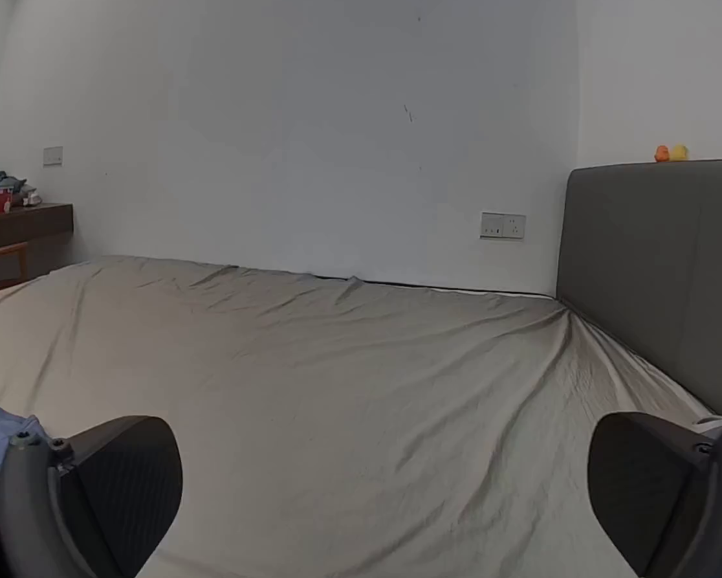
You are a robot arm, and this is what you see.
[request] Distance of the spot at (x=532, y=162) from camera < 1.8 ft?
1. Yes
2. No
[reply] 2.
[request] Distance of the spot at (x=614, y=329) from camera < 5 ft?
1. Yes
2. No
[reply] 1.
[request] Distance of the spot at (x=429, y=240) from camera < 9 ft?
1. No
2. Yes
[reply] 2.
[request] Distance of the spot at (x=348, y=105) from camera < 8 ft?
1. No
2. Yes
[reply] 2.
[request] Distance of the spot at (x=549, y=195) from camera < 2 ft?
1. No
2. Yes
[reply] 1.
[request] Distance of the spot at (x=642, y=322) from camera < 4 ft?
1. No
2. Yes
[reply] 2.
